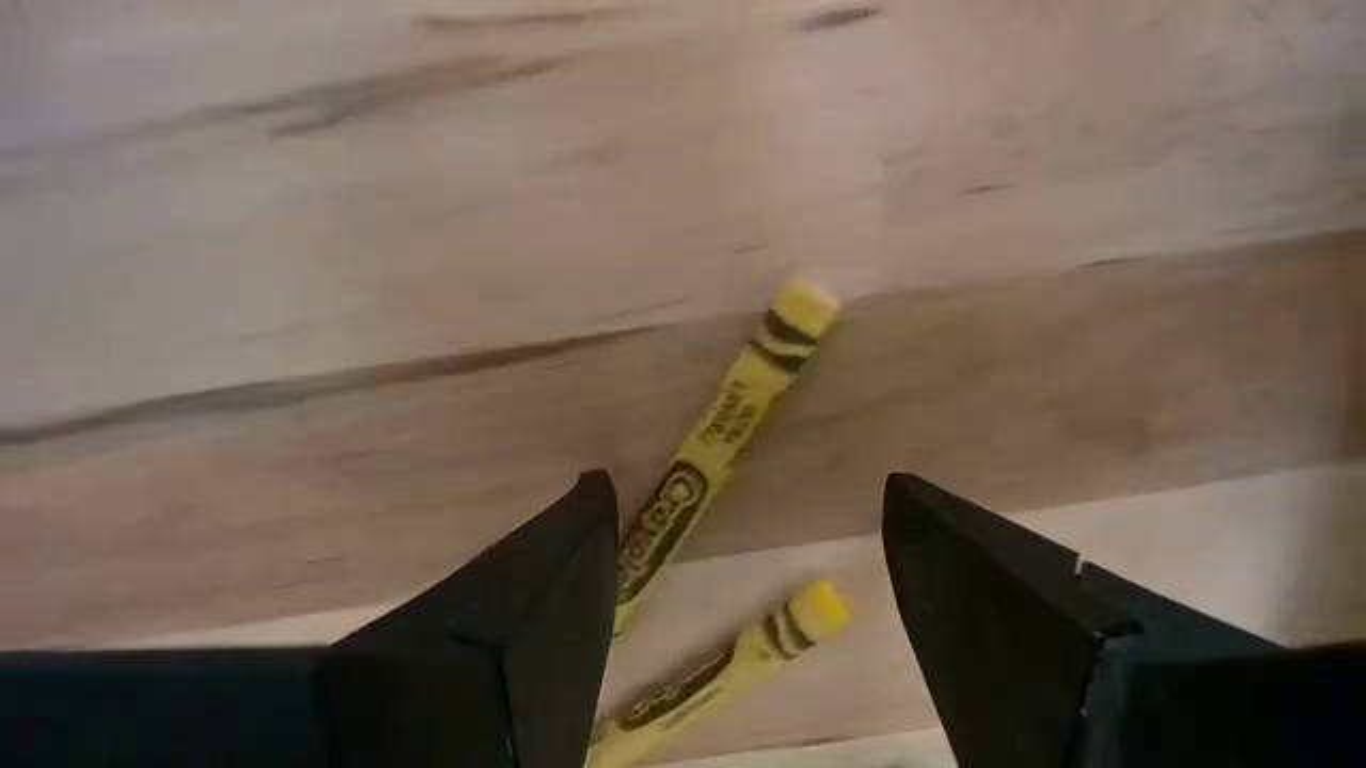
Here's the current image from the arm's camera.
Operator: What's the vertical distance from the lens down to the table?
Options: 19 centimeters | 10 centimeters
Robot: 10 centimeters
